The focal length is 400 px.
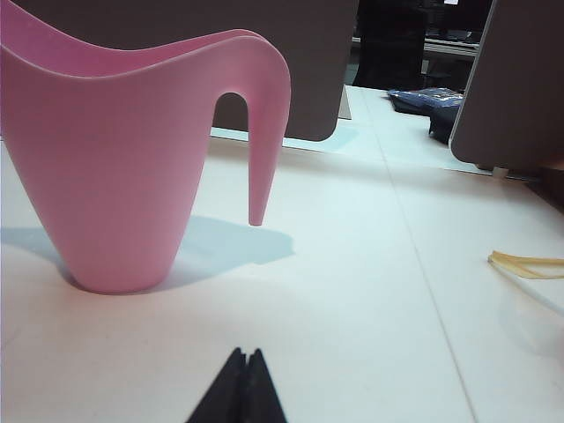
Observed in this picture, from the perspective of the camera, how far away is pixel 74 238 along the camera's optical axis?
0.302m

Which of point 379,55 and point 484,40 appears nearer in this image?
point 484,40

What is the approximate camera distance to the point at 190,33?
0.648 metres

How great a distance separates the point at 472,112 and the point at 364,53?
2.392 m

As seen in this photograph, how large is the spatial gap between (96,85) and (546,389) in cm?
38.4

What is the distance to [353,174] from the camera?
659 mm

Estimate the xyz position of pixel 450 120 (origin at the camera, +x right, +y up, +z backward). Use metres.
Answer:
(0.343, 0.189, -0.845)

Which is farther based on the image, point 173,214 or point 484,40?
point 484,40

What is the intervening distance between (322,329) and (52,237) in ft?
0.742

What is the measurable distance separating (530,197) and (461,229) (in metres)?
0.219

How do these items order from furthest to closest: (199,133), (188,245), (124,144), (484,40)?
(484,40)
(188,245)
(199,133)
(124,144)

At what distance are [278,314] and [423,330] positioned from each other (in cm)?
12.7

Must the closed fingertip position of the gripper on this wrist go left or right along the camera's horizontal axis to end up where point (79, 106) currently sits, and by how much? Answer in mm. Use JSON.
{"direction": "left", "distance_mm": 115}

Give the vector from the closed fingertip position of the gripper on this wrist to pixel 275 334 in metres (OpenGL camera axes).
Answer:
(-0.001, -0.064, -0.230)

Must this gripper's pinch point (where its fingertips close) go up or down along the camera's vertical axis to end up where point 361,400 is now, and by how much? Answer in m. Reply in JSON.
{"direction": "down", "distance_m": 0.096}

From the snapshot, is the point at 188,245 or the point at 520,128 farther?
the point at 520,128

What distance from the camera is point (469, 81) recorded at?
664 mm

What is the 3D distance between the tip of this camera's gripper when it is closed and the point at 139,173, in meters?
0.214

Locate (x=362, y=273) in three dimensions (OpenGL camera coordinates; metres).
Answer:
(0.078, -0.066, -0.415)

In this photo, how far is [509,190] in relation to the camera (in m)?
0.677

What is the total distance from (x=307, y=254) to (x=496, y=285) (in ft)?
0.665

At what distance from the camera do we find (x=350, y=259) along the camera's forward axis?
43.6 cm

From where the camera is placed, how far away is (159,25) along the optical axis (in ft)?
2.115

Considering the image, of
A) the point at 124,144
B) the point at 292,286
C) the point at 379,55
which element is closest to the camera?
the point at 124,144

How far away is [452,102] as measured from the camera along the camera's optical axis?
3.602ft

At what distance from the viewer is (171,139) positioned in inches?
10.80

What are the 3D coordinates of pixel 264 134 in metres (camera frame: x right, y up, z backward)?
(-0.017, 0.059, -0.313)
